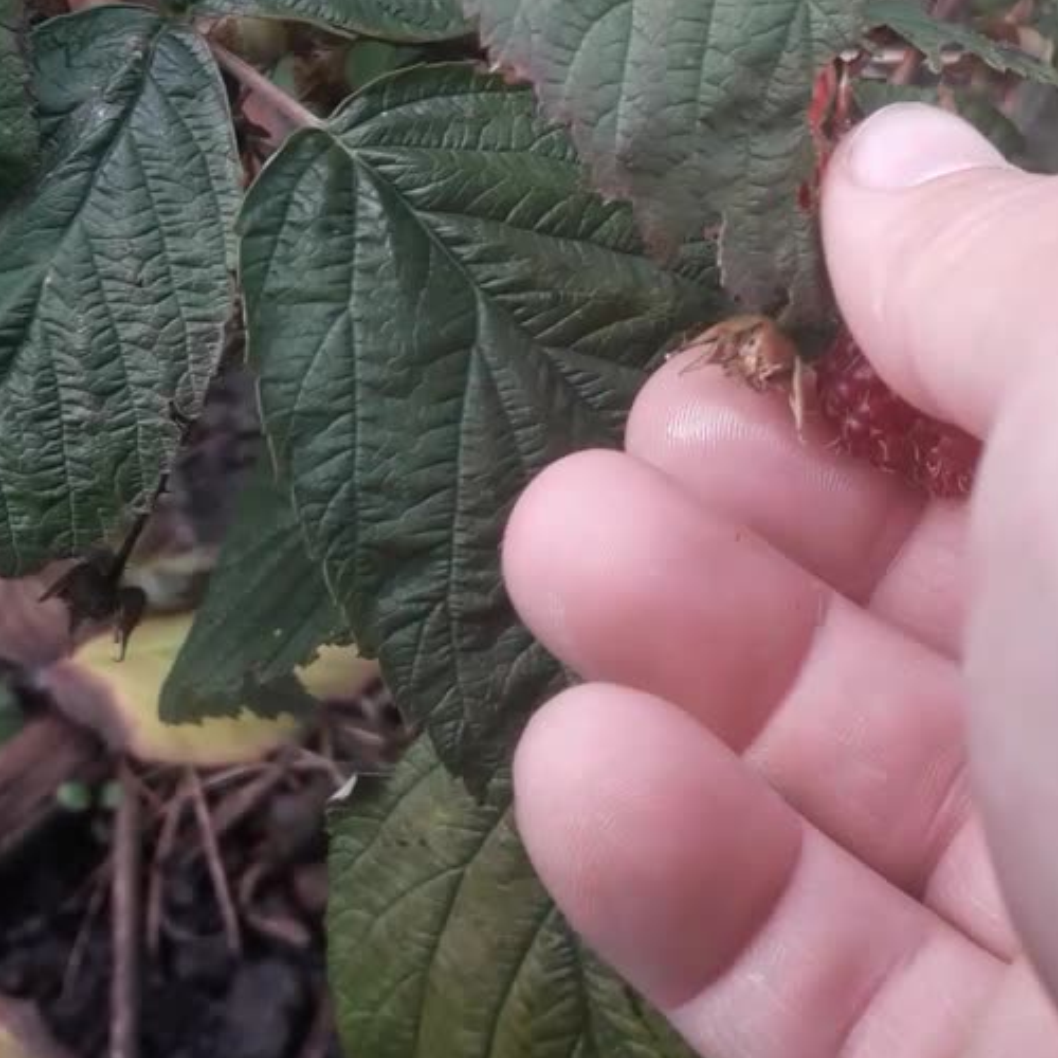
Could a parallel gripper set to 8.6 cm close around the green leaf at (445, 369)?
yes
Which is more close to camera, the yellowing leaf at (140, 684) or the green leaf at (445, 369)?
green leaf
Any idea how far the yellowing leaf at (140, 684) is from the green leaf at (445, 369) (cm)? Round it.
13
